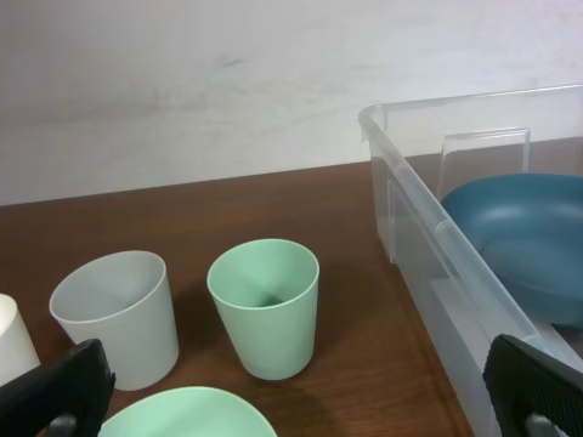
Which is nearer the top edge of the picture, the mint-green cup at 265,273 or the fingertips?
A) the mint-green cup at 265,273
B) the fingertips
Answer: A
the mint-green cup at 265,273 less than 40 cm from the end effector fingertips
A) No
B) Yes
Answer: B
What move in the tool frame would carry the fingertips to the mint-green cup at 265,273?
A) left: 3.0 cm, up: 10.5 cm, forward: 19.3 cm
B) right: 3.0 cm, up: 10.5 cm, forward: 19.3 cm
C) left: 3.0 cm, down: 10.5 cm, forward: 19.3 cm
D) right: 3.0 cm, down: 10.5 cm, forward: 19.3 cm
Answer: C
